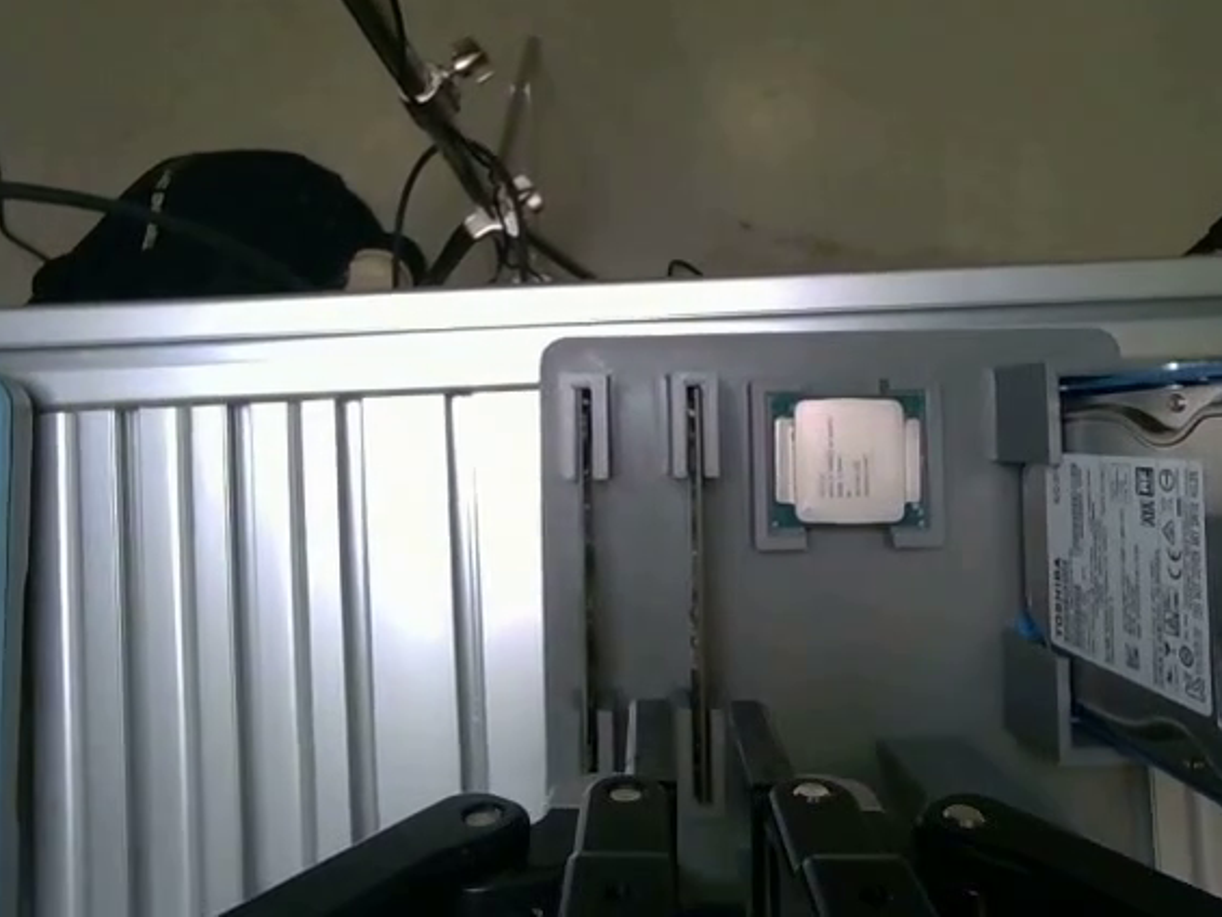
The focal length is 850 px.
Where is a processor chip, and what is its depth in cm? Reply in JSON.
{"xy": [848, 463], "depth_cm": 28.6}
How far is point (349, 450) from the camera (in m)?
0.307
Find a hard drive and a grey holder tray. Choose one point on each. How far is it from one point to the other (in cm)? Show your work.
Hard drive: at (1166, 593), depth ≈ 21.7 cm
Grey holder tray: at (853, 680), depth ≈ 29.7 cm
Difference in the image plane ≈ 7.7 cm
Depth difference = 29.7 - 21.7 = 8.0 cm
Total distance = sqrt(difference in the image plane^2 + depth difference^2) = sqrt(7.7^2 + 8.0^2) = 11.1 cm
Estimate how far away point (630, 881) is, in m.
0.081
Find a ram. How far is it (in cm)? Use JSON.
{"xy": [699, 572], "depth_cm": 29.2}
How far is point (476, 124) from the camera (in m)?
1.163
